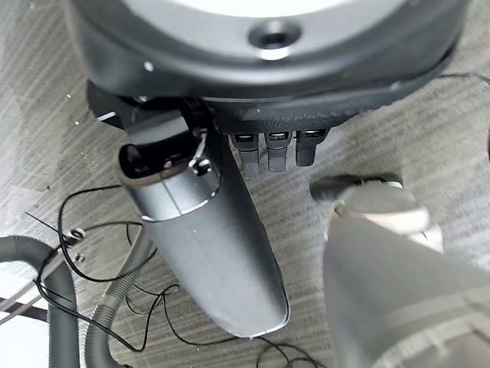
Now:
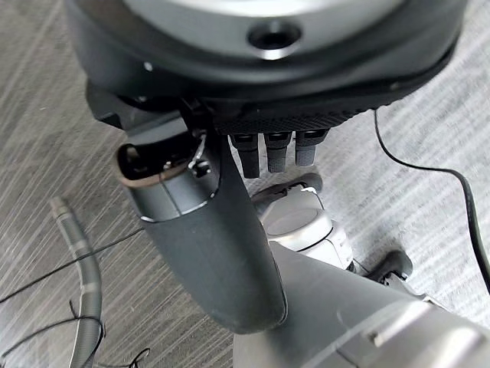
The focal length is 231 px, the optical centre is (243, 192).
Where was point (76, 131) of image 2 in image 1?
hidden
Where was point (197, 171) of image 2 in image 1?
on the gripper
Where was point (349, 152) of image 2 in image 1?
[442, 170]
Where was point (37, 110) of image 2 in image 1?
hidden
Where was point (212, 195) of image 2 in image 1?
on the gripper
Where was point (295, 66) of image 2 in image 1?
on the gripper
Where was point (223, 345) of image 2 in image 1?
hidden
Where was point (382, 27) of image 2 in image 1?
on the gripper
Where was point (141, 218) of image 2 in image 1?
on the gripper
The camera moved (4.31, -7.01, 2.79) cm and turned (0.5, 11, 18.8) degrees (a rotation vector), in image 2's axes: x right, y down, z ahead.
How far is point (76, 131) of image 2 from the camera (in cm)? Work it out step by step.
Same point in image 1: hidden, so can't triangulate
Depth by eye ≈ 63.1 cm
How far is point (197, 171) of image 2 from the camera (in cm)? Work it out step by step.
Same point in image 1: it moves with the camera, so can't triangulate
Depth by eye ≈ 6.5 cm
